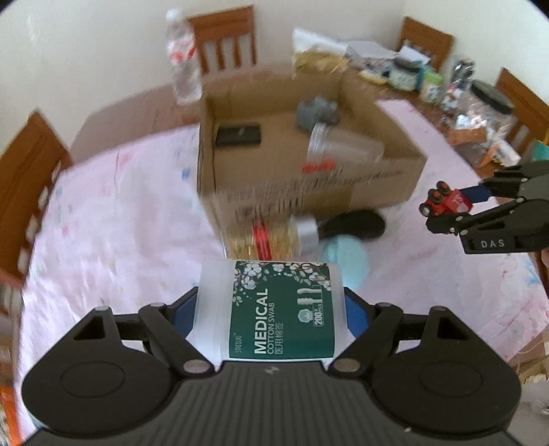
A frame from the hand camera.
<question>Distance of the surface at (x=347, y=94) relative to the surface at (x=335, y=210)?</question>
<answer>around 25.2 cm</answer>
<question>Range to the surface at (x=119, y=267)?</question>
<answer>around 26.5 cm</answer>
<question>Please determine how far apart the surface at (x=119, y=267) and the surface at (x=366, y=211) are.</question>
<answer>around 29.9 cm</answer>
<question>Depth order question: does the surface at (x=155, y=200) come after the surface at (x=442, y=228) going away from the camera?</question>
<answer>yes</answer>
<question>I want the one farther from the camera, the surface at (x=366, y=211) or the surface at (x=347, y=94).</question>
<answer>the surface at (x=347, y=94)</answer>
